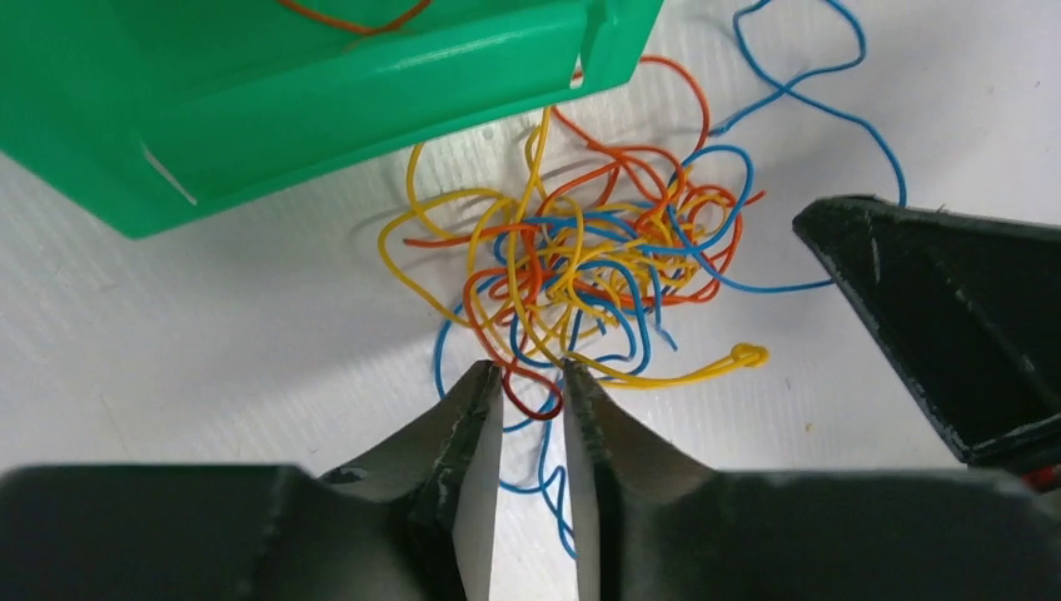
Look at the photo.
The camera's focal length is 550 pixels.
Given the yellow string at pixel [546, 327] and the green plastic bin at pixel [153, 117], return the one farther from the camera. the yellow string
